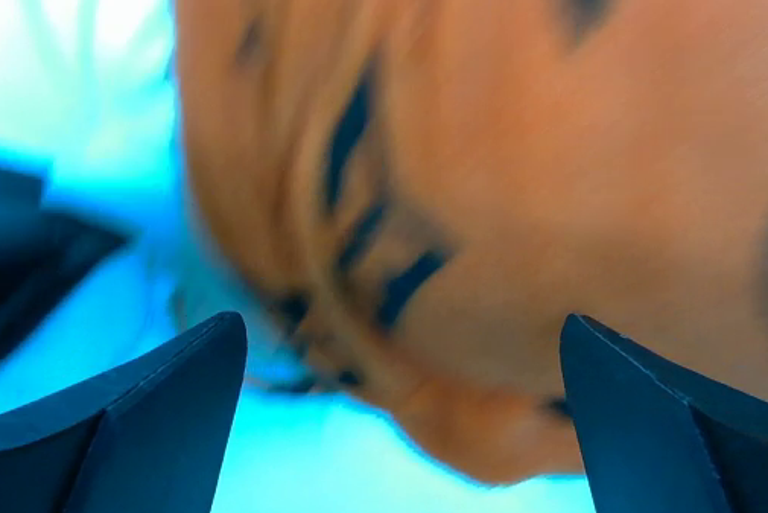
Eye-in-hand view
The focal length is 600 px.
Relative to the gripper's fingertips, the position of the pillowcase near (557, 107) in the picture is higher.
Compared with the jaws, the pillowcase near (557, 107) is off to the right.
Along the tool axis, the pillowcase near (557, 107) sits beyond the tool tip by 1.0 inches.
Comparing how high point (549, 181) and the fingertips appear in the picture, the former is higher.
